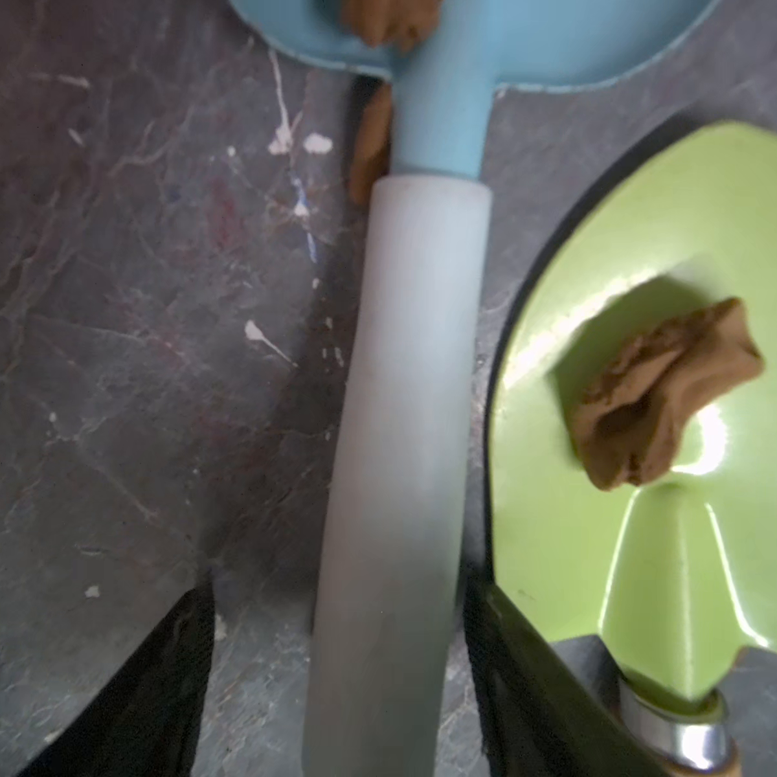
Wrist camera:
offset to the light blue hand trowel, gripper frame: Right 2.8cm, up 10.0cm, forward 1.8cm
